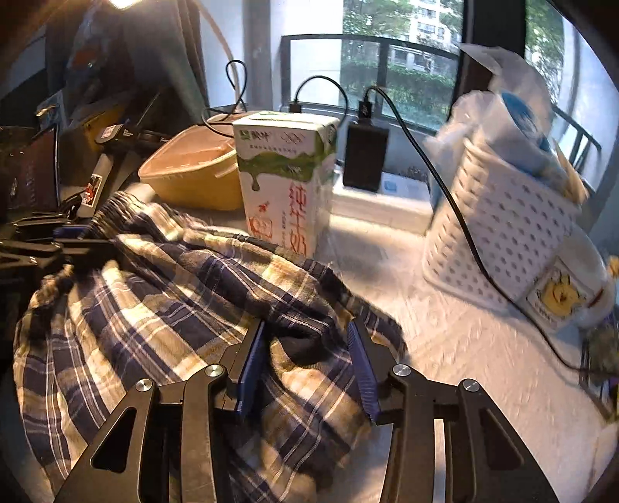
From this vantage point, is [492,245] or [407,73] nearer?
[492,245]

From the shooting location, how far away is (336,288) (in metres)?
0.123

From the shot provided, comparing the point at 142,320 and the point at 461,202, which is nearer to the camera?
the point at 142,320

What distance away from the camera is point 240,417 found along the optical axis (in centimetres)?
6.2

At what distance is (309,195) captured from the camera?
0.508 feet

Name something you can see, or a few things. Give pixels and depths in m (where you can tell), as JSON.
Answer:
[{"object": "bear mug", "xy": [561, 286]}, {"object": "white basket", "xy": [507, 227], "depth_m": 0.112}, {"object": "milk carton", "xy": [286, 182], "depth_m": 0.155}, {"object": "pants", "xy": [163, 308], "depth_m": 0.112}, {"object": "black charger", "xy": [366, 154], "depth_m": 0.201}]

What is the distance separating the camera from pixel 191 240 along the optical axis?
0.138m

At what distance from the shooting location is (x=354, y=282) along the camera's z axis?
18.0 centimetres

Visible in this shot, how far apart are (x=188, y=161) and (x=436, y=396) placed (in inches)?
9.67

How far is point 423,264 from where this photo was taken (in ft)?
0.619

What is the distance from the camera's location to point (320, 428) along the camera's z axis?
0.261 ft

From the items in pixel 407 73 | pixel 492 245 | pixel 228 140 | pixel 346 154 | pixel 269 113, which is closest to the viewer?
pixel 492 245

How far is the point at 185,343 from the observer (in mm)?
100

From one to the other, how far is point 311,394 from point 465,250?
5.40 inches

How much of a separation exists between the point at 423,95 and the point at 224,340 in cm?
194.1

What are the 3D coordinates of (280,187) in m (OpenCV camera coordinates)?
(-0.019, -0.054, 0.159)

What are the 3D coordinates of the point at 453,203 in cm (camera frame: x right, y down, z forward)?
(9.6, -4.0, 13.2)

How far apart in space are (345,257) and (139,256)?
0.157m
